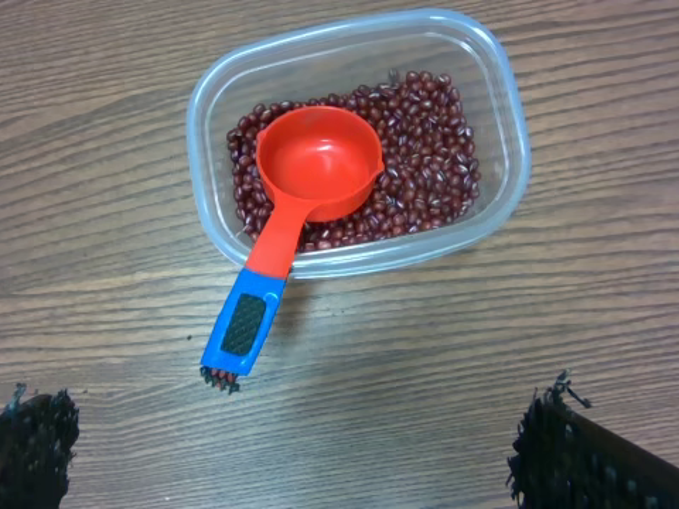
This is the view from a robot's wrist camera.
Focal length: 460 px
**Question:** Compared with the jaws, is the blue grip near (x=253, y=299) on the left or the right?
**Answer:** left

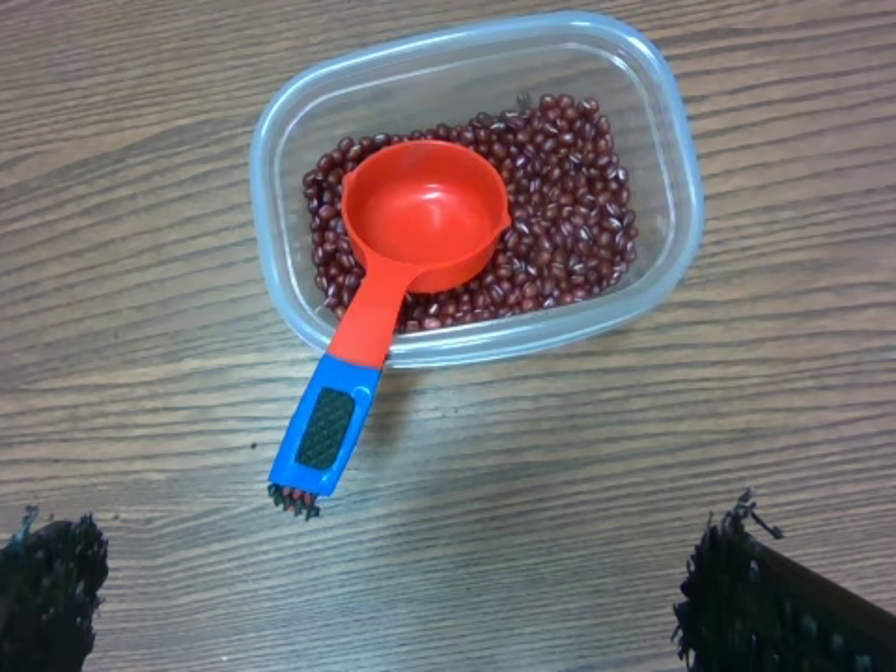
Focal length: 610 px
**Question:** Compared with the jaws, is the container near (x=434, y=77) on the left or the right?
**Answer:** right

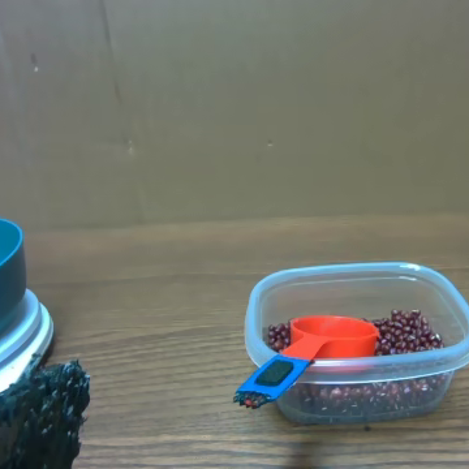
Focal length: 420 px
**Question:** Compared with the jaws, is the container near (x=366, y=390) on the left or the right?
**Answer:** right

